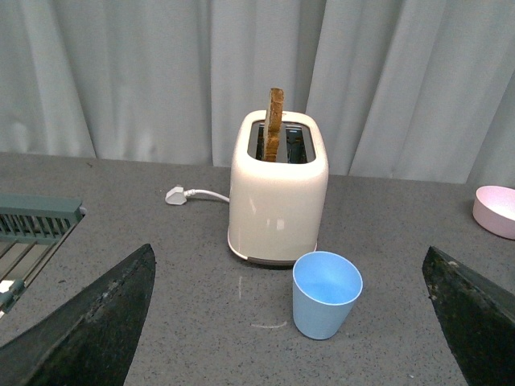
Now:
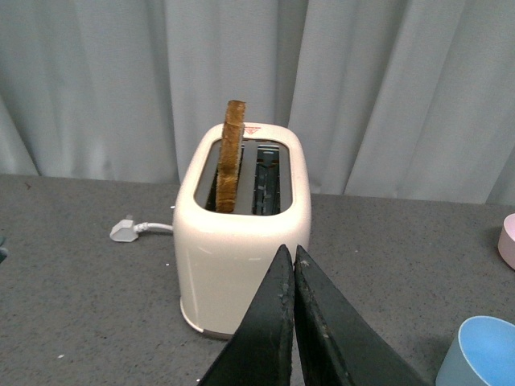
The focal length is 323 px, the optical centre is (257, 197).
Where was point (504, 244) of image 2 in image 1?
[476, 209]
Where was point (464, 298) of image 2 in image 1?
[443, 246]
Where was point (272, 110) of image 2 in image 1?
[292, 104]
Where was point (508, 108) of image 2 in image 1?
[478, 102]
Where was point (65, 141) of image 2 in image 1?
[120, 130]
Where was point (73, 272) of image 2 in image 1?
[140, 224]
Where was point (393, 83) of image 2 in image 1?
[387, 81]
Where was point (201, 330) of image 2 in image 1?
[246, 257]
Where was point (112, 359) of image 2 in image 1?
[181, 277]
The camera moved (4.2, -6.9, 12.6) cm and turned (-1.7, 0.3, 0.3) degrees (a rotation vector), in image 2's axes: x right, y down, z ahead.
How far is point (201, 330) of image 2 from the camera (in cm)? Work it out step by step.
Same point in image 1: (246, 257)
Lens distortion: small
With the camera's turn undone = (246, 257) rotated by (1.7, -0.3, -0.3) degrees = (245, 247)
Shift in y = 247 − 330 = -83 px
Pixels from centre = 247 − 197 = 50 px
Depth = (focal length × move down − pixels from centre × move ahead) ÷ shift = (323 × (-6.9) − 50 × 12.6) ÷ (-83) = (-2228.7 − 630) ÷ (-83) = -2858.7 ÷ (-83) = 34.4 cm
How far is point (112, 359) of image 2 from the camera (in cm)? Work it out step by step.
Same point in image 1: (181, 277)
Lens distortion: small
With the camera's turn undone = (181, 277) rotated by (1.7, -0.3, -0.3) degrees = (180, 267)
Shift in y = 267 − 359 = -92 px
Pixels from centre = 267 − 197 = 70 px
Depth = (focal length × move down − pixels from centre × move ahead) ÷ shift = (323 × (-6.9) − 70 × 12.6) ÷ (-92) = (-2228.7 − 882) ÷ (-92) = -3110.7 ÷ (-92) = 33.8 cm
